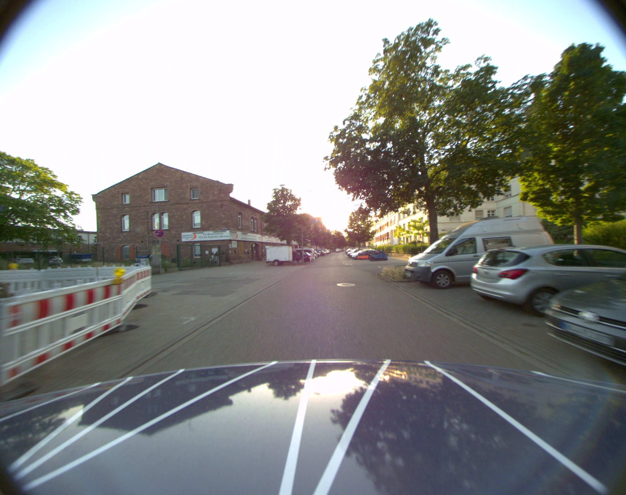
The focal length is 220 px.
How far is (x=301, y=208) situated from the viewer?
26.4m

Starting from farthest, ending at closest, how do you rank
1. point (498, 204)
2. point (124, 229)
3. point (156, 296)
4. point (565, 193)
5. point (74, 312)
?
point (498, 204) > point (124, 229) > point (565, 193) > point (156, 296) > point (74, 312)

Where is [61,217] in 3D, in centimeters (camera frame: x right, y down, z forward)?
(-3500, -453, 3041)

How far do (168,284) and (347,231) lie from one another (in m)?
32.7

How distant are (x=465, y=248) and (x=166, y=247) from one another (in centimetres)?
2915

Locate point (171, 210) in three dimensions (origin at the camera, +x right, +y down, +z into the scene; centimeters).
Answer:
(-1689, -462, 2597)

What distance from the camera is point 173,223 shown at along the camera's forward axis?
25.9 meters

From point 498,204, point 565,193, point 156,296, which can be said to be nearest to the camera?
point 156,296

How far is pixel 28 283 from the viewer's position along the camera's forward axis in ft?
27.1

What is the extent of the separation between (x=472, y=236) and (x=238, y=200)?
2377 cm

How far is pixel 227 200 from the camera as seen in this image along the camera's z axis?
24.8m

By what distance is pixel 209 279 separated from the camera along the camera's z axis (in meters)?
13.7

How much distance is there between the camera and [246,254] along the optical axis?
2901cm

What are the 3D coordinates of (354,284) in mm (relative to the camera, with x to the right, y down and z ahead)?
(1929, 1636, 10441)

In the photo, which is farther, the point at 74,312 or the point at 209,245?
the point at 209,245

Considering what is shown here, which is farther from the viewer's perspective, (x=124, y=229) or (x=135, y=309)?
(x=124, y=229)

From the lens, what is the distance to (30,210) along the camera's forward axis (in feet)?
87.7

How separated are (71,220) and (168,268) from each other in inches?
1387

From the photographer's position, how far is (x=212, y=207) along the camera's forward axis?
25124mm

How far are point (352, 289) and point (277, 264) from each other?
49.3ft

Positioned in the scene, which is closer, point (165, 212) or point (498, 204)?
point (165, 212)

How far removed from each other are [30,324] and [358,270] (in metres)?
16.4

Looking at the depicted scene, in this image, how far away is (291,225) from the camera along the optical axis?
24.9m
